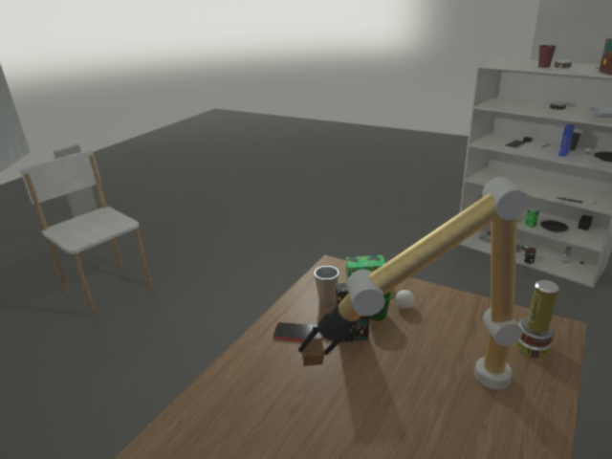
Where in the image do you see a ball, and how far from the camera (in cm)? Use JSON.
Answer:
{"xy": [404, 299], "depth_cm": 140.3}

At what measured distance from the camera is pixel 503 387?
1.14 meters

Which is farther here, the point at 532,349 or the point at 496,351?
the point at 532,349

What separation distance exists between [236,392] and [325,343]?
282 millimetres

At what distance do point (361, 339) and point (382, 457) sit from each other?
364 millimetres

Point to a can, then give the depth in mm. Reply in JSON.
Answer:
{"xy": [542, 306], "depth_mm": 1170}

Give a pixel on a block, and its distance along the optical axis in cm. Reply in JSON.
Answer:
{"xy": [313, 353], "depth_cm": 107.0}

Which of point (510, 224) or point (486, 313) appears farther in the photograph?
point (486, 313)

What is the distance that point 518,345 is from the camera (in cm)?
124.9

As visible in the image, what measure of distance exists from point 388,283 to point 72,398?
1.98 m

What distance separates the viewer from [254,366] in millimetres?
1251

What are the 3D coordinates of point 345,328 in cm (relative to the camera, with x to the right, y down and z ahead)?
(8.3, 20.7, 98.5)

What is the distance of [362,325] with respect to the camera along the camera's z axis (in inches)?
50.92

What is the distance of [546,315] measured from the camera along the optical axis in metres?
1.18

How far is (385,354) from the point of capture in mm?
1269

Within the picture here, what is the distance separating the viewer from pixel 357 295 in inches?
35.55

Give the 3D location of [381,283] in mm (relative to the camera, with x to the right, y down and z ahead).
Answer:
(147, 106, 919)

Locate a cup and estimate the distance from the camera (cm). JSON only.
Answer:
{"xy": [326, 285], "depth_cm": 141.6}

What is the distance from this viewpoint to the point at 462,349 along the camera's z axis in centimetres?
127.1

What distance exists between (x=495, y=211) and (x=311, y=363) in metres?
0.53

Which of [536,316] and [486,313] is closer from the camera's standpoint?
[486,313]
